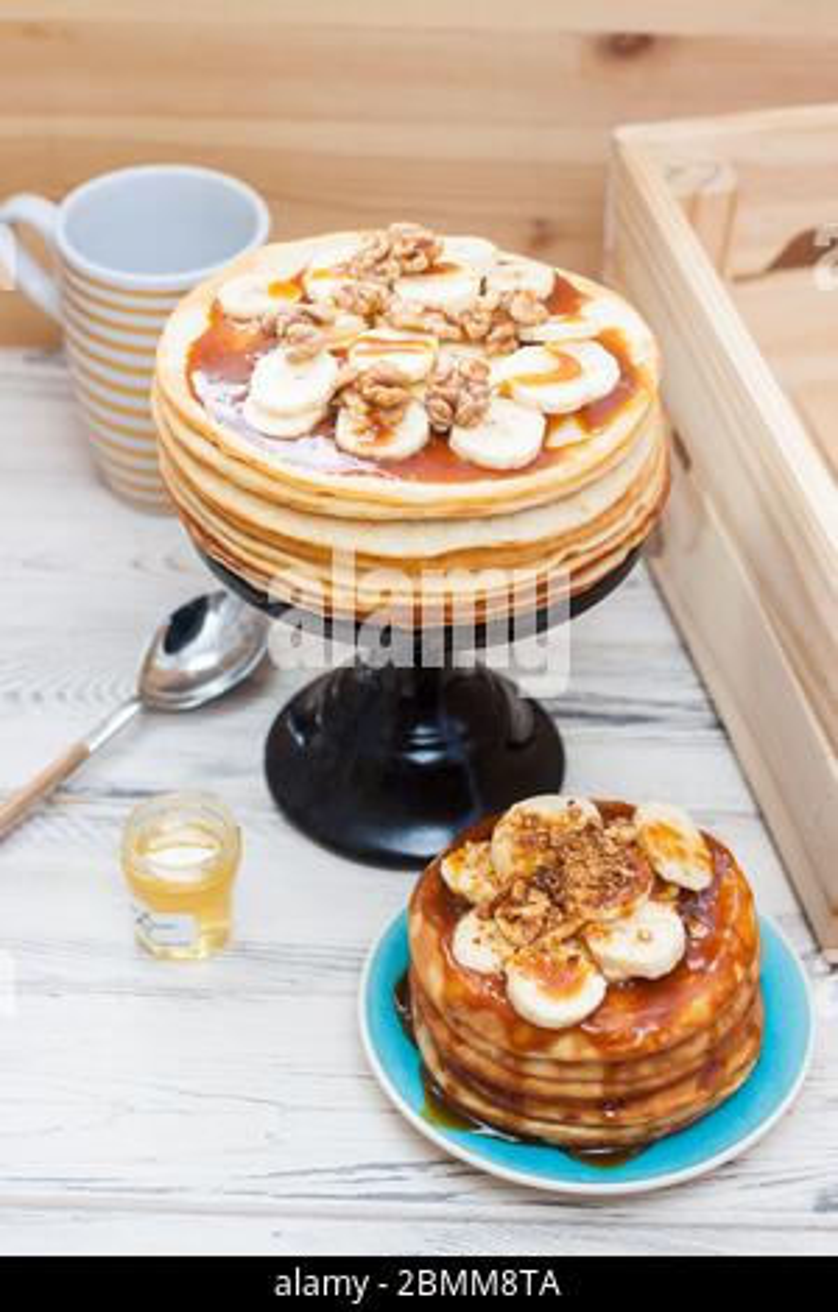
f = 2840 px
viewer distance to the pancake located at x=434, y=478 (cm)	100.4
pixel x=797, y=294 rearward offset from the small glass jar located at x=182, y=872 (cm)	26.6
the banana slice located at x=557, y=375 camera distance (cm)	103.7
depth order pixel x=755, y=51 vs the teal plate located at x=562, y=1165 - farther	pixel x=755, y=51
the black cake stand depth value (cm)	113.7
sensor-to-pixel x=51, y=595 distance (cm)	124.8
